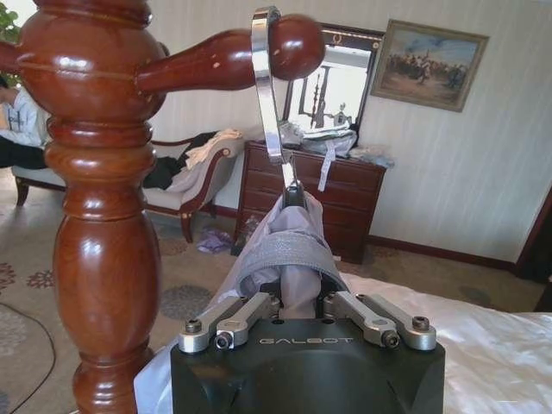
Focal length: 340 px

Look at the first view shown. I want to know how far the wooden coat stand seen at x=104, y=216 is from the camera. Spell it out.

Twenty-four centimetres.

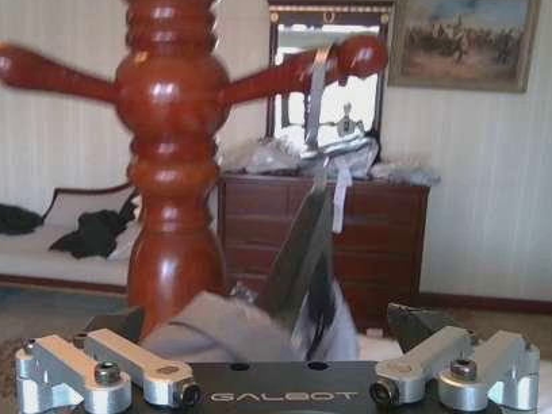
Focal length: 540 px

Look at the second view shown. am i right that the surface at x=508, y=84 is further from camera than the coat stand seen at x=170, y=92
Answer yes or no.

Yes.

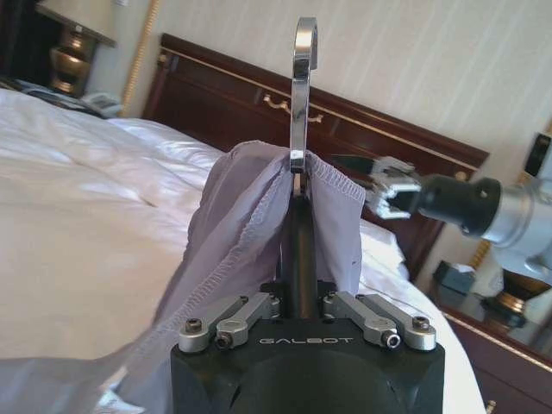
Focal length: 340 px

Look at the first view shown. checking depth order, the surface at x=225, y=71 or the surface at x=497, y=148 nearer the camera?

The surface at x=225, y=71.

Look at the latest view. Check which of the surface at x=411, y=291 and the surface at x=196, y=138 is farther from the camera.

The surface at x=196, y=138.

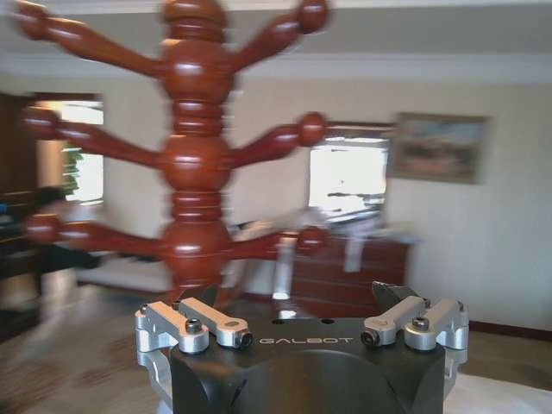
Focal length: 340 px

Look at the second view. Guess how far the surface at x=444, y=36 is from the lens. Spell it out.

Three hundred twenty-seven centimetres.

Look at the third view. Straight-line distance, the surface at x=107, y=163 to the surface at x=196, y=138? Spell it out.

One hundred twelve centimetres.

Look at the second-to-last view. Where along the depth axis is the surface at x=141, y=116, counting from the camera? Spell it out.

Two hundred twenty-one centimetres.

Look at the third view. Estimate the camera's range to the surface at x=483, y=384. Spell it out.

One hundred twenty-three centimetres.

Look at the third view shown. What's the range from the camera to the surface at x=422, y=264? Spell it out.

One hundred sixty-eight centimetres.

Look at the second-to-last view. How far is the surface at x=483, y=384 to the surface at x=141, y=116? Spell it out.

Two hundred twenty-eight centimetres.

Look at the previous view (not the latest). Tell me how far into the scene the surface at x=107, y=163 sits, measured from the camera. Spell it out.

One hundred three centimetres.

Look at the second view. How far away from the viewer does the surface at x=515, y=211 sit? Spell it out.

Three hundred forty-nine centimetres.

